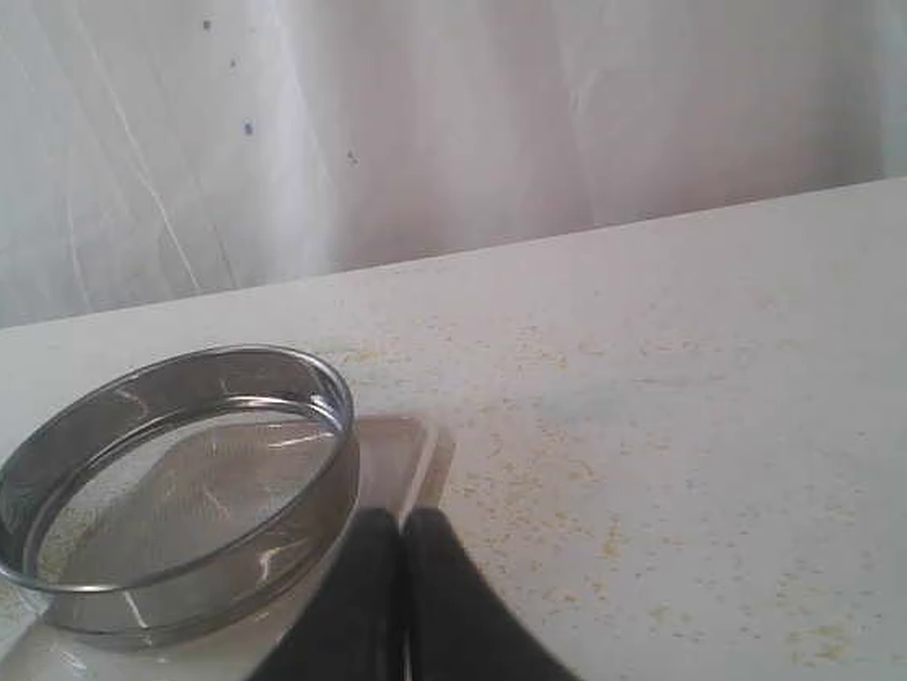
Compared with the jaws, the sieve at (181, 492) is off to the left.
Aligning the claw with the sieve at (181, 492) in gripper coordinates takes 12 centimeters to the left and 18 centimeters down.
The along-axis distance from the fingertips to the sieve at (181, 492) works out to 34 centimeters.
